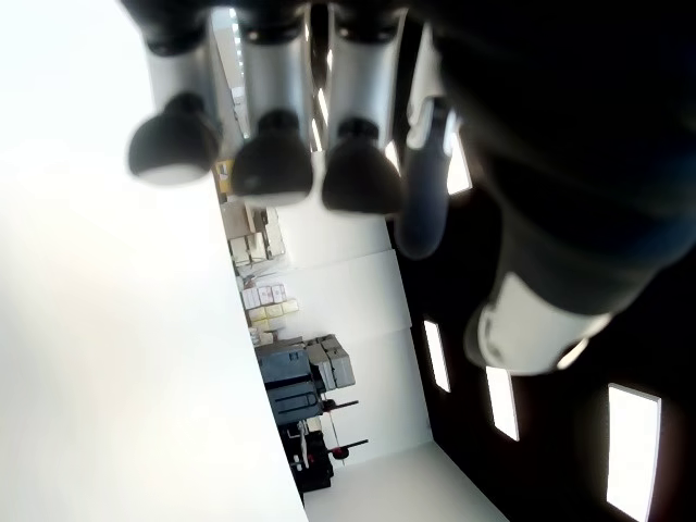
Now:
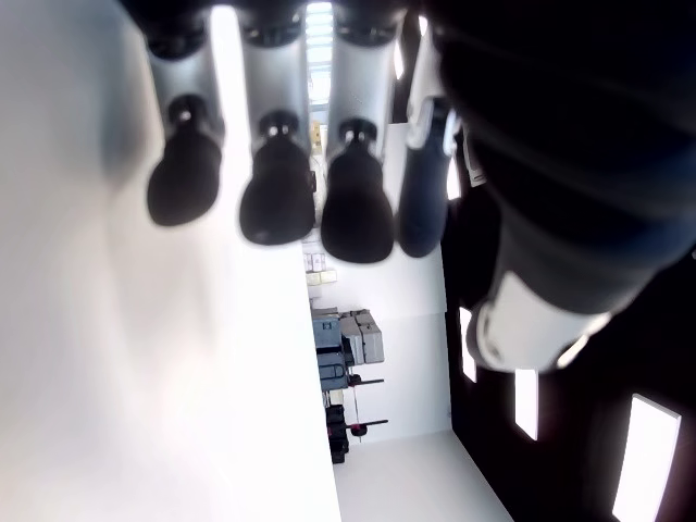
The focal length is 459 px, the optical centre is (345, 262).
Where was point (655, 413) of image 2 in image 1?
[634, 399]
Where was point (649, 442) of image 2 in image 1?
[632, 427]
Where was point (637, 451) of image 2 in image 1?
[622, 438]
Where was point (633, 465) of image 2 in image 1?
[620, 453]
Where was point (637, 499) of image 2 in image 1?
[630, 484]
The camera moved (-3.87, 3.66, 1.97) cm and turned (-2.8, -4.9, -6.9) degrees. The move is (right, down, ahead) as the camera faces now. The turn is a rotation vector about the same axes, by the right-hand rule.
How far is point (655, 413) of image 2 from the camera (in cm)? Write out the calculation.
Same point in image 1: (634, 399)
Lens distortion: too large to triangulate
Depth by eye ~ 226.5 cm
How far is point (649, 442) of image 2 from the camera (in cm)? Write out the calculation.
Same point in image 1: (632, 427)
Lens distortion: too large to triangulate
Depth by eye ~ 227.8 cm
